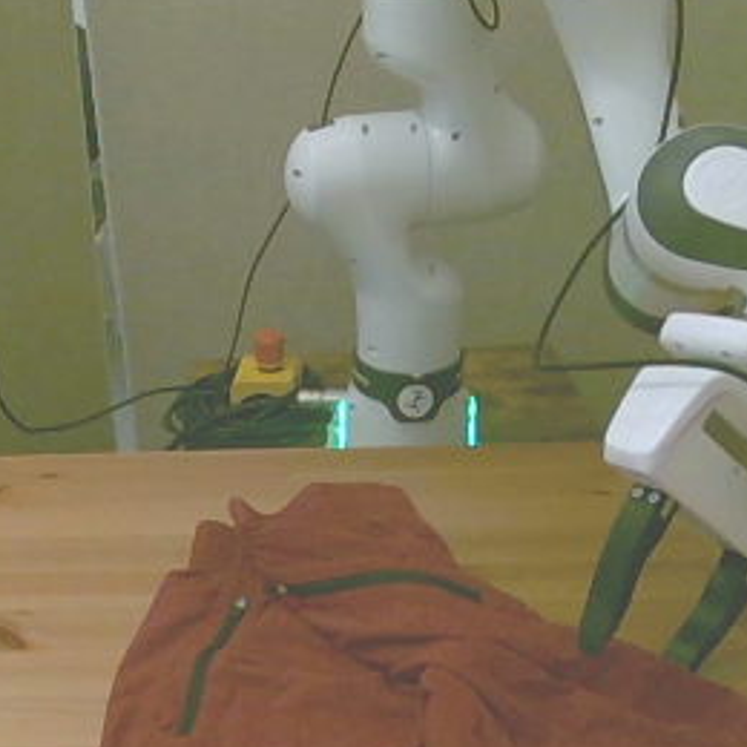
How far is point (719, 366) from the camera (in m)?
0.612
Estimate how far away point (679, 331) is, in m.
0.644
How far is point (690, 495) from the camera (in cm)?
64.1
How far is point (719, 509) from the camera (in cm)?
65.6
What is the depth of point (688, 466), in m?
0.630
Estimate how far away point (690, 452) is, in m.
0.628
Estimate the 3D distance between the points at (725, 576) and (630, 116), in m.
0.328
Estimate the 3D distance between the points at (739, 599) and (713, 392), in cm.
15.6
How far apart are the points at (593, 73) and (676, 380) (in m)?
0.284
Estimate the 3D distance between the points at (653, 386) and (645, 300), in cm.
14.5
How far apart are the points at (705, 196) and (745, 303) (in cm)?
7.1
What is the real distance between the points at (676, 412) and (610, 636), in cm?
13.4
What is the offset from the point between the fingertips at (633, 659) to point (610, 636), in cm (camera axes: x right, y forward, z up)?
-2.5, -3.5, 1.7
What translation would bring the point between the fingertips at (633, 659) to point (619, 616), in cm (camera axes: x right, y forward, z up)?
-2.1, -3.6, 2.9
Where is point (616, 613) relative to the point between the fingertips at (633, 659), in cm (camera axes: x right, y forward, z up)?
-2.3, -3.8, 3.1
